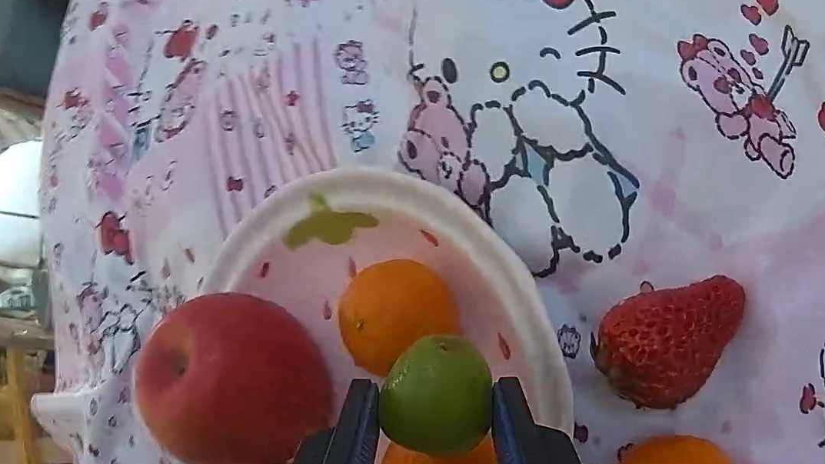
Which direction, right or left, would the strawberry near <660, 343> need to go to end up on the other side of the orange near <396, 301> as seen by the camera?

Left

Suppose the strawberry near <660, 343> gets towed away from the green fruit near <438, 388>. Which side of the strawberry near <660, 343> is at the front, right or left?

Right

